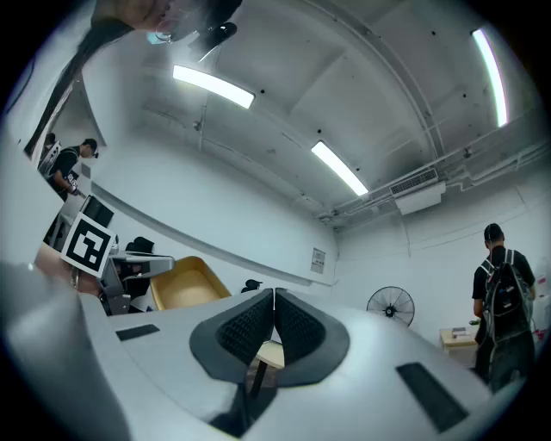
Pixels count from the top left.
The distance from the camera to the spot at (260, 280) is 7.8ft.
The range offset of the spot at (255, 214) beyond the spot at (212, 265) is 1.8ft.
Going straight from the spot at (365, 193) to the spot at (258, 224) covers 6.8ft.
